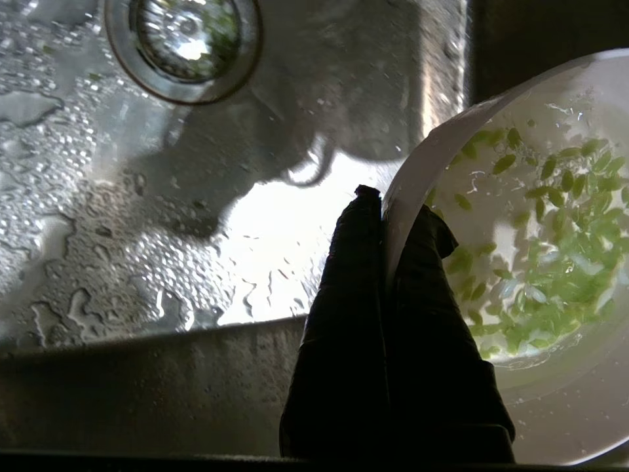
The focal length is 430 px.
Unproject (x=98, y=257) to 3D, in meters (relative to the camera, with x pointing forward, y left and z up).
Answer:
(0.396, 0.195, -0.020)

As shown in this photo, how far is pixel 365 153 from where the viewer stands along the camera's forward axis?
1.284 ft

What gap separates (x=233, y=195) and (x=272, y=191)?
0.115 ft

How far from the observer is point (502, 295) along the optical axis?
16.8cm

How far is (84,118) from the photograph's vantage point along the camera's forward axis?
36.0 cm

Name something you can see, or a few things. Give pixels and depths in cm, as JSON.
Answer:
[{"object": "bowl", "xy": [559, 261], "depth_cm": 16.7}]

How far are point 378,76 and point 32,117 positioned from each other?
0.287 m

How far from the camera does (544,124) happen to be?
150 millimetres

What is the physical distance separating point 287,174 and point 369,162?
0.076m

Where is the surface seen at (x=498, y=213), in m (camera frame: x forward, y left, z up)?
(0.162, -0.072, 0.009)

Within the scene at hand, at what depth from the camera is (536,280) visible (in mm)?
168

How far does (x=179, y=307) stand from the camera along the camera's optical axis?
420 millimetres

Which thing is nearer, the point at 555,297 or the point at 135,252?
the point at 555,297

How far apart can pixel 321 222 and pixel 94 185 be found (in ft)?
0.658

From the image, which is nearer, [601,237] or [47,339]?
[601,237]

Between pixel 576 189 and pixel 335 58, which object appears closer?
pixel 576 189

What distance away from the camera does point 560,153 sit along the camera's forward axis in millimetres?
155

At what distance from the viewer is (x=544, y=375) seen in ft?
0.564
